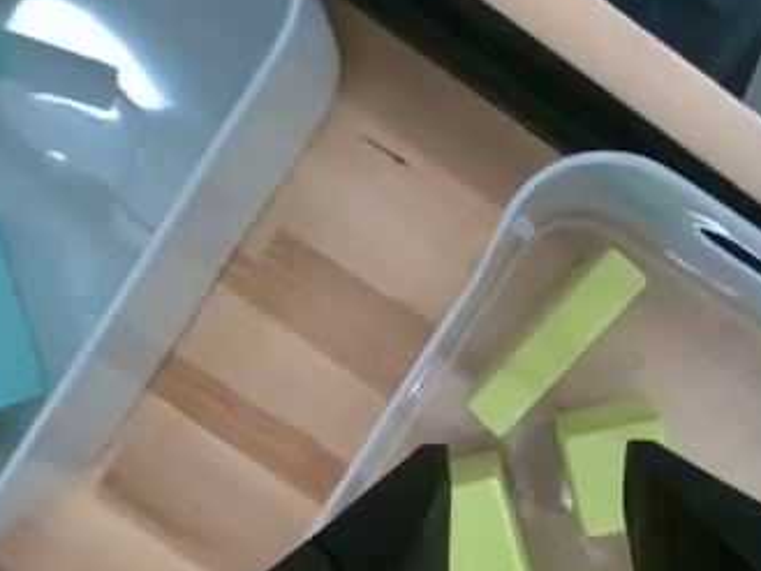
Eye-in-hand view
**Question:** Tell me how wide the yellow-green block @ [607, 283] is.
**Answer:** Approx. 0.016 m

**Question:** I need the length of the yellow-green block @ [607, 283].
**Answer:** Approx. 0.061 m

